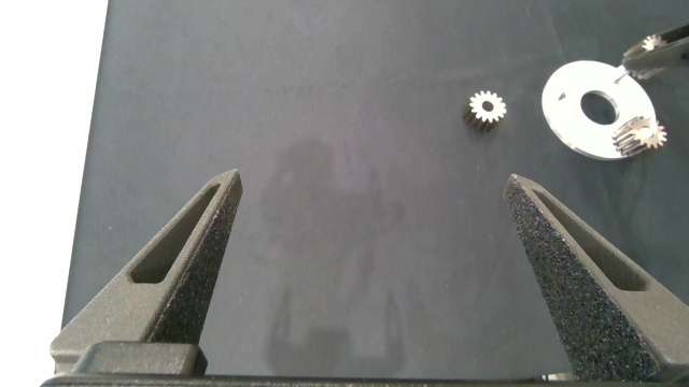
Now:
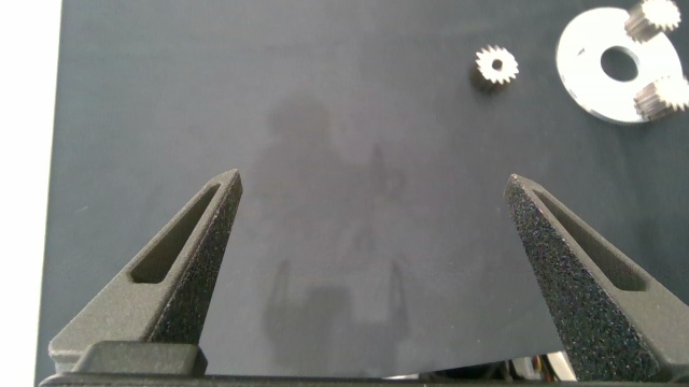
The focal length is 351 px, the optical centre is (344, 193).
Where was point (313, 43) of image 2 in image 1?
[323, 85]
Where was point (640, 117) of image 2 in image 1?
[618, 154]
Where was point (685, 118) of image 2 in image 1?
[659, 155]
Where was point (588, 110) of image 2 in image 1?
[572, 147]
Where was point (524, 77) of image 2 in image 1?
[513, 118]
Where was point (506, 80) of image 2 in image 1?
[495, 119]
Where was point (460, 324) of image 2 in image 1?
[456, 344]
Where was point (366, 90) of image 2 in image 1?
[369, 127]
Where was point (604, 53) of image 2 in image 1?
[583, 97]
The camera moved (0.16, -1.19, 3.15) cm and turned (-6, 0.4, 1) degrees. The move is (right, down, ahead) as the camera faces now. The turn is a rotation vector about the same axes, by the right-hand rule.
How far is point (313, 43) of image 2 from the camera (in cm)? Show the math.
Same point in image 1: (323, 85)
Lens distortion: small
Corrected for the turn = (323, 85) rotated by (6, -0.4, -1) degrees = (317, 44)
Parallax in x = 317 - 313 = 4 px, too small to triangulate
Estimated depth ≈ 38.2 cm
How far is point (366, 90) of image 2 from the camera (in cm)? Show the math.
Same point in image 1: (369, 127)
Lens distortion: small
Corrected for the turn = (369, 127) rotated by (6, -0.4, -1) degrees = (366, 88)
Parallax in y = 88 - 90 = -2 px, too small to triangulate
Estimated depth ≈ 37.4 cm
